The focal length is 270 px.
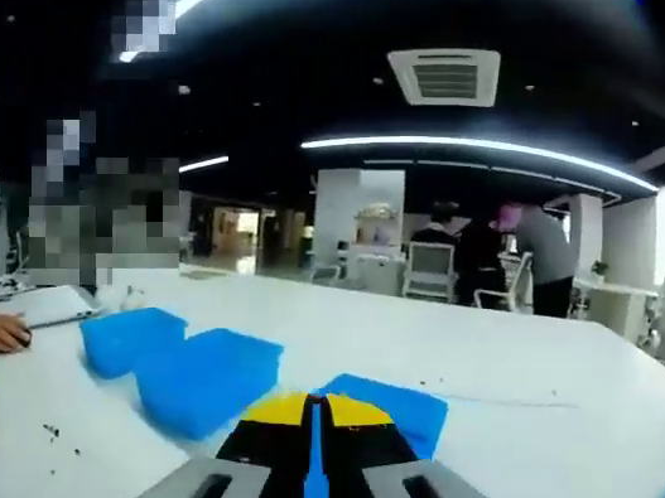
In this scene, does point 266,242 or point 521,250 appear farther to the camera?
point 266,242

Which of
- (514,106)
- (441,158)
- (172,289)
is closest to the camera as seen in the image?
(172,289)

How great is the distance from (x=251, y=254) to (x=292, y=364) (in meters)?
4.217

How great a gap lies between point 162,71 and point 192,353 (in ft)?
9.998

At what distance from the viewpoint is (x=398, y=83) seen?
2.263m

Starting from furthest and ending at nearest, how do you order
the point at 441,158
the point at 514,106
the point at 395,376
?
the point at 441,158 > the point at 514,106 > the point at 395,376

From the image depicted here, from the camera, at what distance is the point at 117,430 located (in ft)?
0.492

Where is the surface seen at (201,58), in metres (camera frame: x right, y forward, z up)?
(-1.221, 1.863, 1.899)

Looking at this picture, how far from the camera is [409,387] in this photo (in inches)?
12.75

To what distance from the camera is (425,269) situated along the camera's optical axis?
2.439 meters

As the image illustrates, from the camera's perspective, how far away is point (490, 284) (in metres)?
1.873

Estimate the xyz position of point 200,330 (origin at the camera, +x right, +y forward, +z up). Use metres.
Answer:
(-0.262, 0.462, -0.160)

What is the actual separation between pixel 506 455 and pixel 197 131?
451.6cm

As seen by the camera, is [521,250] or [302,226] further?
[302,226]

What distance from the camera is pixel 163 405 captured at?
0.184m

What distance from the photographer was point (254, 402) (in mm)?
265

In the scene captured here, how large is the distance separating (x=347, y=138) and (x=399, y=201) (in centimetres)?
122.5

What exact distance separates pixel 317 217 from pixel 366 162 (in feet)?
4.391

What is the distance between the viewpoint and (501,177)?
3.892 meters

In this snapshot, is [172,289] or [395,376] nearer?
[395,376]

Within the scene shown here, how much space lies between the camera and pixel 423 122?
2989 mm

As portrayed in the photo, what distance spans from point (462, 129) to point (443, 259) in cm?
184.4

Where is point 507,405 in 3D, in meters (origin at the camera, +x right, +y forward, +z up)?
(0.243, 0.255, -0.203)
